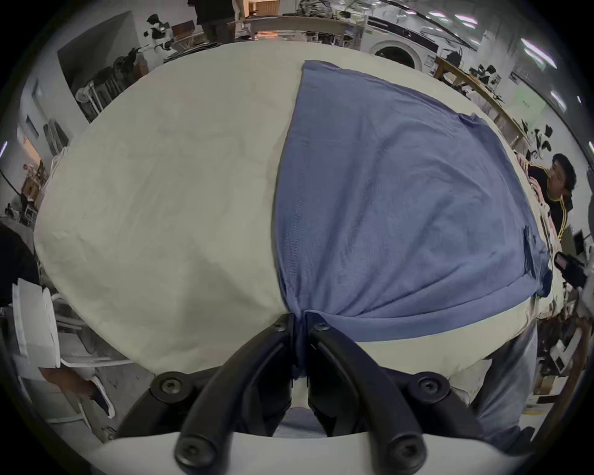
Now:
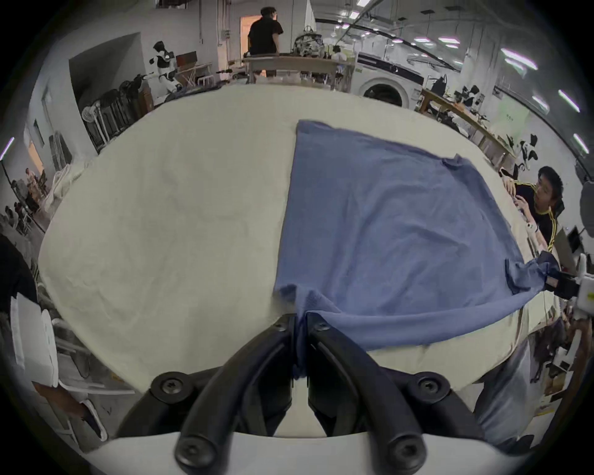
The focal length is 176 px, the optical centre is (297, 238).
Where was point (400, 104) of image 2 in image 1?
[413, 67]
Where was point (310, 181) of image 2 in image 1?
[317, 106]
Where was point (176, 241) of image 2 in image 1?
[162, 168]
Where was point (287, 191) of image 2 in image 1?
[290, 113]
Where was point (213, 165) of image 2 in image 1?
[209, 98]
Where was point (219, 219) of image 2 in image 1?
[211, 140]
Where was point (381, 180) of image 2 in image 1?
[395, 114]
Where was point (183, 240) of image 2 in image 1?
[170, 165]
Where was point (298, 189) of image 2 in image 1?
[302, 111]
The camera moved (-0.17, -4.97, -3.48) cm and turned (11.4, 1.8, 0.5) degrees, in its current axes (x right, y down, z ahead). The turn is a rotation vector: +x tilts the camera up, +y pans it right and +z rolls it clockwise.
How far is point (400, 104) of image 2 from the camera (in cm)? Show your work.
Match in image 1: (413, 67)
Lens distortion: too large to triangulate
Depth by eye ~ 103.0 cm
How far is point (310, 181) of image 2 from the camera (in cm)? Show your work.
Match in image 1: (317, 106)
Lens distortion: too large to triangulate
Depth by eye ~ 25.9 cm
